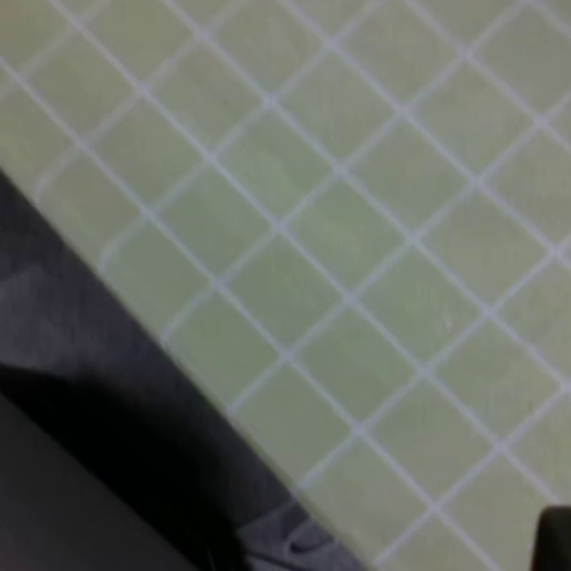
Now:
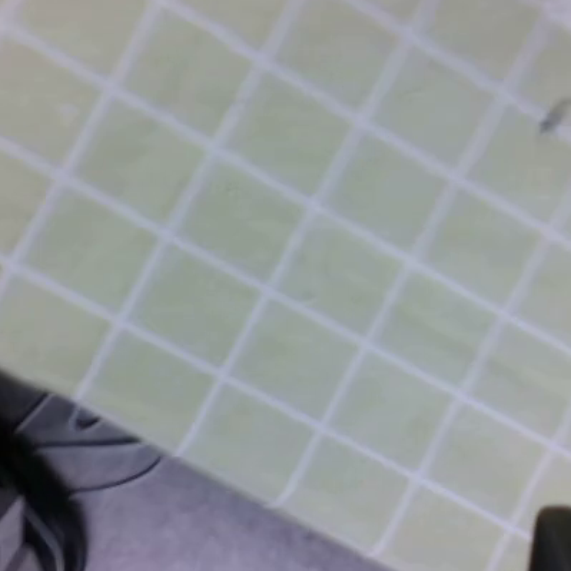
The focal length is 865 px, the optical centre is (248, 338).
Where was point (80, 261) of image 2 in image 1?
[417, 445]
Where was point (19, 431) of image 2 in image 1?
[238, 534]
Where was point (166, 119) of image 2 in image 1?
[530, 350]
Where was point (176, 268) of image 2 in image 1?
[498, 479]
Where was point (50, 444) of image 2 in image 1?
[260, 556]
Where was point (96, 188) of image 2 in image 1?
[450, 389]
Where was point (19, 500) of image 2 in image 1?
out of view
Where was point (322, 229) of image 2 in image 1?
out of view
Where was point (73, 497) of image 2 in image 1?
out of view
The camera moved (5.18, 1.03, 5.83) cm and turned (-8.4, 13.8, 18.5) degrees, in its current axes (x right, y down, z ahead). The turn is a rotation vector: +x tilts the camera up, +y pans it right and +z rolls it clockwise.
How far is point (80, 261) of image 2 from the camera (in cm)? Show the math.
Match in image 1: (417, 445)
Lens distortion: small
Corrected for the turn = (417, 445) rotated by (8.4, -13.8, -18.5) degrees = (214, 294)
Disparity in x = 214 - 80 = 134 px
Pixels from centre = 214 - 248 = -34 px
Depth = (focal length * move right - pixels from centre * move ahead) / disparity = (865 * 5.18 - (-34) * 5.83) / 134 = (4480.7 - (-198.22)) / 134 = 4678.92 / 134 = 34.9 cm
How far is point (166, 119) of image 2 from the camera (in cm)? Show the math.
Match in image 1: (530, 350)
Lens distortion: small
Corrected for the turn = (530, 350) rotated by (8.4, -13.8, -18.5) degrees = (288, 172)
Disparity in x = 288 - 166 = 122 px
Pixels from centre = 288 - 248 = 40 px
Depth = (focal length * move right - pixels from centre * move ahead) / disparity = (865 * 5.18 - 40 * 5.83) / 122 = (4480.7 - 233.2) / 122 = 4247.5 / 122 = 34.8 cm
